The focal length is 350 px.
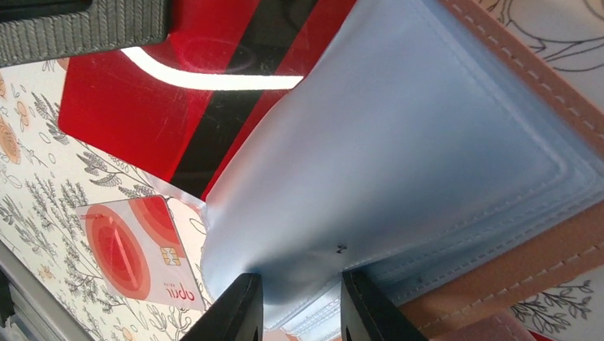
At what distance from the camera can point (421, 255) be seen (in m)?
0.074

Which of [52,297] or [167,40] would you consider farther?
[52,297]

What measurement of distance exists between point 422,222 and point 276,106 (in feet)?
0.138

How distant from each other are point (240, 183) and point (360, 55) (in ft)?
0.146

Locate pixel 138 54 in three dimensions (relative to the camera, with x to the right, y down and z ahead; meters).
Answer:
(-0.041, -0.029, 0.086)

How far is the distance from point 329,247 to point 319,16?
0.051 m

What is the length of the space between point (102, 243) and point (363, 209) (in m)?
0.165

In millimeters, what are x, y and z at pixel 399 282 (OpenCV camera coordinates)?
(22, 26, 80)

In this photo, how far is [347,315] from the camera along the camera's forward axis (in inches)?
3.26

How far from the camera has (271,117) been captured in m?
0.084

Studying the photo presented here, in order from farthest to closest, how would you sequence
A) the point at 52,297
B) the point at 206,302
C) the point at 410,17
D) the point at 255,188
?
the point at 52,297, the point at 206,302, the point at 255,188, the point at 410,17

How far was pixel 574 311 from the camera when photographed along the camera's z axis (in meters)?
0.072

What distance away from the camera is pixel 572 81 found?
6.0 centimetres

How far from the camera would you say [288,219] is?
0.274 feet

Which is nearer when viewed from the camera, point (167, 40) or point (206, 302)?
point (167, 40)

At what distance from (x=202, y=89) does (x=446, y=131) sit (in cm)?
5.9

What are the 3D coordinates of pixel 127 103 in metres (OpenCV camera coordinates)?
(-0.047, -0.018, 0.093)

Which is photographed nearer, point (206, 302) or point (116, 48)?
point (116, 48)

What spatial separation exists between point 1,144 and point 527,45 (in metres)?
0.283

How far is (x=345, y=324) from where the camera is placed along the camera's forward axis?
85 millimetres

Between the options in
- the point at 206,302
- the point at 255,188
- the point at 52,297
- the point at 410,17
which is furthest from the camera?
the point at 52,297

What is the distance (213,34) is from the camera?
81mm

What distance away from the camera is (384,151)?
70 mm
